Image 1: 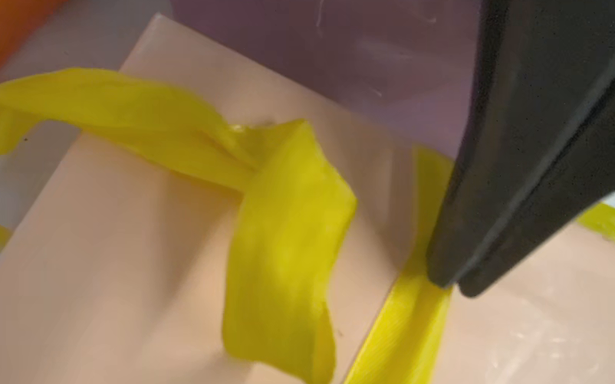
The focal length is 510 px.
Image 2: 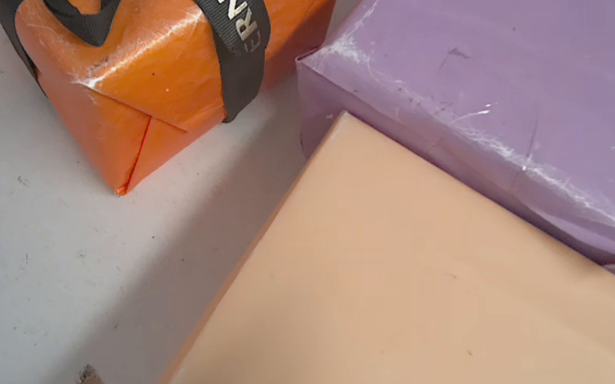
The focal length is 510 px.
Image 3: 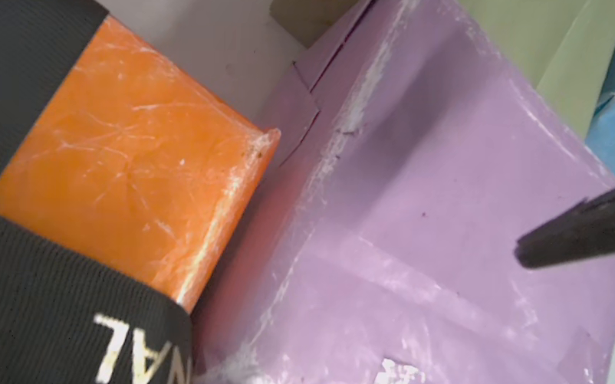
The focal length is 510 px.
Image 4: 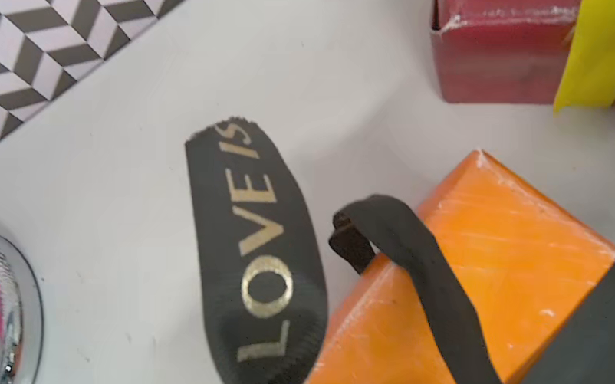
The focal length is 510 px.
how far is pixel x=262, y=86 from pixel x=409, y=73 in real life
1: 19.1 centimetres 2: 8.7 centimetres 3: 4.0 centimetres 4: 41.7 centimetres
2
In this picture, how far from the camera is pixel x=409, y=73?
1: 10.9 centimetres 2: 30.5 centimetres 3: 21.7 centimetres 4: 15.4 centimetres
2
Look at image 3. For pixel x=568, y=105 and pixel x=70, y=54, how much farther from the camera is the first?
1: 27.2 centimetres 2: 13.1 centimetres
2
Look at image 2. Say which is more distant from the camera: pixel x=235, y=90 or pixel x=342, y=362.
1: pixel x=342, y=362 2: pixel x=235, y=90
2
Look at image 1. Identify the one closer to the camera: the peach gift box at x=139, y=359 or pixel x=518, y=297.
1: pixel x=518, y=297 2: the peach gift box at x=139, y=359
2
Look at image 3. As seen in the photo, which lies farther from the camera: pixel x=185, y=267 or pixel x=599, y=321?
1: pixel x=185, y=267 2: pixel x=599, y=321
2
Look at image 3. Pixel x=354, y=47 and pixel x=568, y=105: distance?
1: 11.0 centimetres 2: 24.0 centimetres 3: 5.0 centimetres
1
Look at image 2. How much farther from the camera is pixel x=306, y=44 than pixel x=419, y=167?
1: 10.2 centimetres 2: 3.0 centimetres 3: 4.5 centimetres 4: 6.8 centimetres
4
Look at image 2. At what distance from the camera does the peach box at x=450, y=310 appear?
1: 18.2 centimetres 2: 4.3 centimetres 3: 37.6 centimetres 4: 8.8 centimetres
1
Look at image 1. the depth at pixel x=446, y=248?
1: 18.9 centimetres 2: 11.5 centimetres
2
